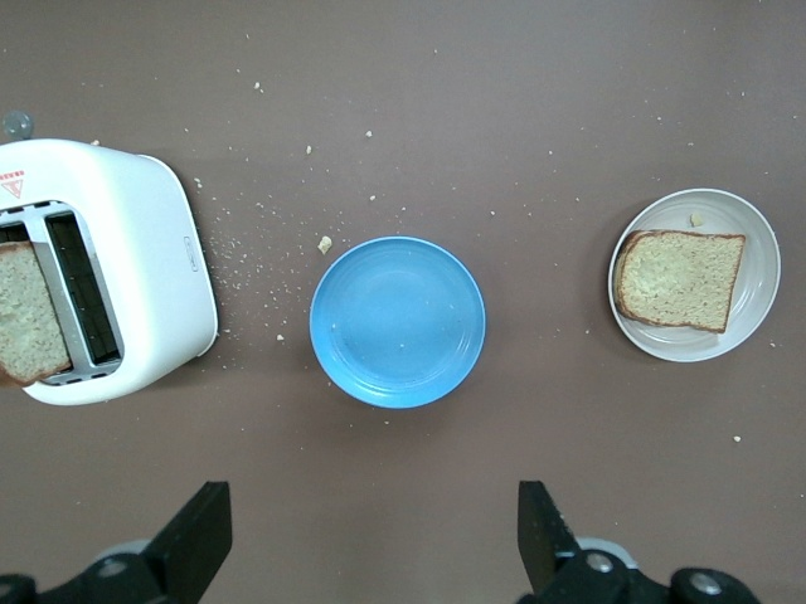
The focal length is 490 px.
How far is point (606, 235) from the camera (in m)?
0.56
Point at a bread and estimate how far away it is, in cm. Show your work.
Location: (675, 276)
Edge pixels: (614, 269), (733, 284)
Span in the image = √((733 - 614)² + (284 - 269)²) = 120 px
Actual span ≈ 13.6 cm
Depth = focal length × actual span / span in the image = 490 × 13.6 / 120 = 55.5 cm
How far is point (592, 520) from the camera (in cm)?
61.8
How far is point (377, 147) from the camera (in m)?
0.54
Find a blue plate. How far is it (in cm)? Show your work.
Location: (398, 305)
Edge pixels: (310, 322), (484, 322)
Span in the image = 484 - 310 = 174 px
Actual span ≈ 19.6 cm
Depth = focal length × actual span / span in the image = 490 × 19.6 / 174 = 55.2 cm
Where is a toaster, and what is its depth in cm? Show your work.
Location: (105, 217)
Edge pixels: (87, 144), (127, 393)
Span in the image = √((127 - 87)² + (393 - 144)²) = 252 px
Actual span ≈ 20.9 cm
Depth = focal length × actual span / span in the image = 490 × 20.9 / 252 = 40.6 cm
